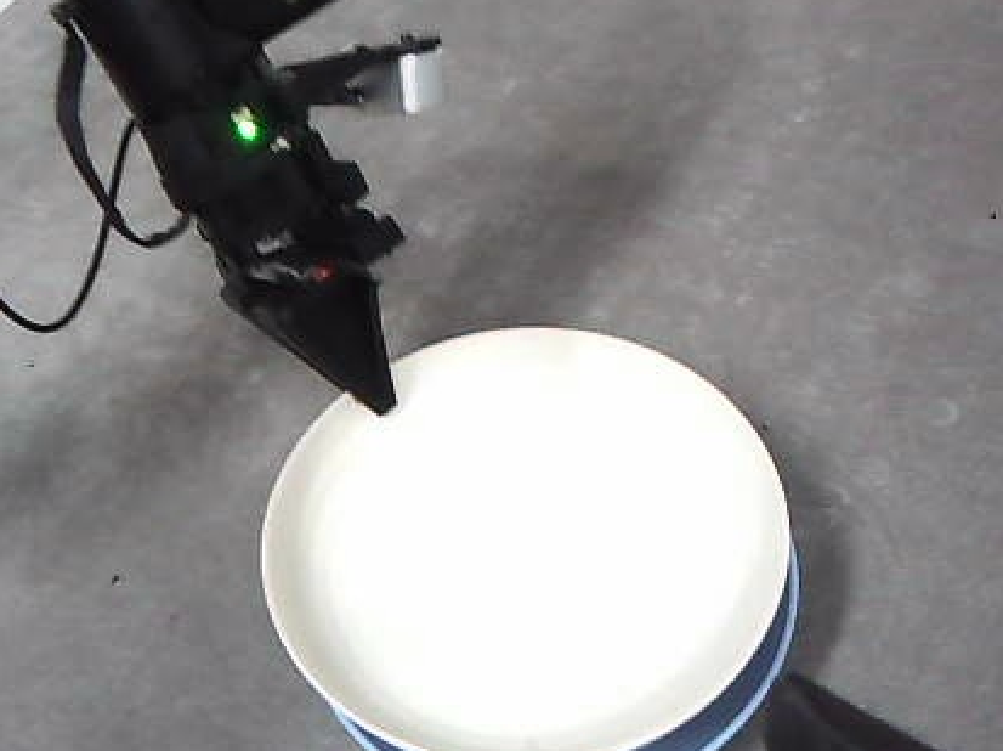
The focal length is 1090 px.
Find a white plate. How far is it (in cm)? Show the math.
Location: (528, 543)
Endpoints: (263, 549), (785, 549)
Apparent size = 785 − 263 = 522 px
Actual size ≈ 20.0 cm
Depth = focal length × actual size / apparent size = 1090 × 20.0 / 522 = 41.8 cm
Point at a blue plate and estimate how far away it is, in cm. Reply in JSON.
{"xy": [734, 720], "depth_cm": 39.0}
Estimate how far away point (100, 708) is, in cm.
48.9
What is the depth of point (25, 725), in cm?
49.4
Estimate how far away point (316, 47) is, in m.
0.787
